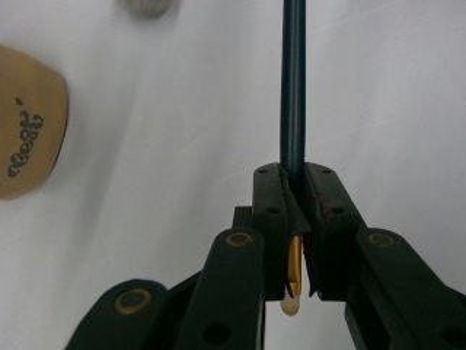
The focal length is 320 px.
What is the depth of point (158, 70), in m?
0.174
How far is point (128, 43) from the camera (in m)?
0.172
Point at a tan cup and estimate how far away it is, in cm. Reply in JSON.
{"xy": [9, 91], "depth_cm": 13.5}
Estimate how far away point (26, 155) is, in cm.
15.2
